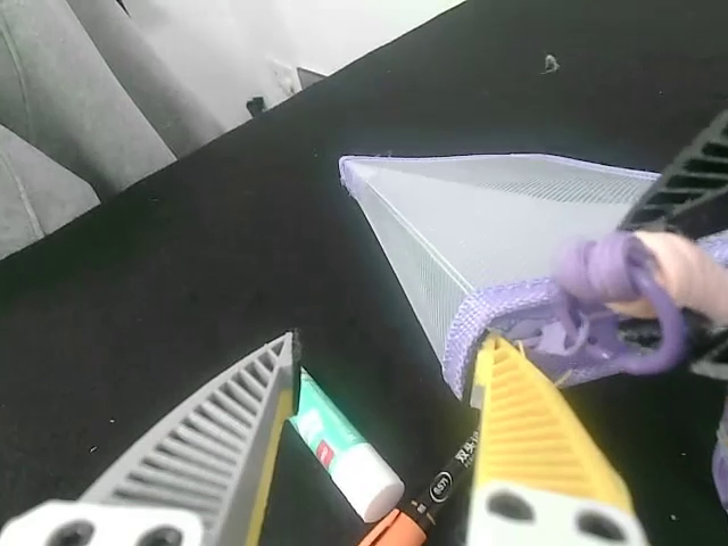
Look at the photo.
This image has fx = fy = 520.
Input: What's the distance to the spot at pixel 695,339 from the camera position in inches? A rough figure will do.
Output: 4 in
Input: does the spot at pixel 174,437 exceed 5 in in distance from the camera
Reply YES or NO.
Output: NO
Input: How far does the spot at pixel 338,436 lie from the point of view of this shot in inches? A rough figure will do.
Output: 9 in
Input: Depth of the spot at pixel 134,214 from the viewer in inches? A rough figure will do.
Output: 18 in
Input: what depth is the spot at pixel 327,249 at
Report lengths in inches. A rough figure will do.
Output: 14 in
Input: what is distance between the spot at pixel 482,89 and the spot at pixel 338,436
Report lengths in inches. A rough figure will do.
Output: 14 in
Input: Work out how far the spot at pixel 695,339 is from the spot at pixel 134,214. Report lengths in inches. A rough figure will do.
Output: 18 in
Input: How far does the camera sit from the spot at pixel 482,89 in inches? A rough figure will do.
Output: 18 in
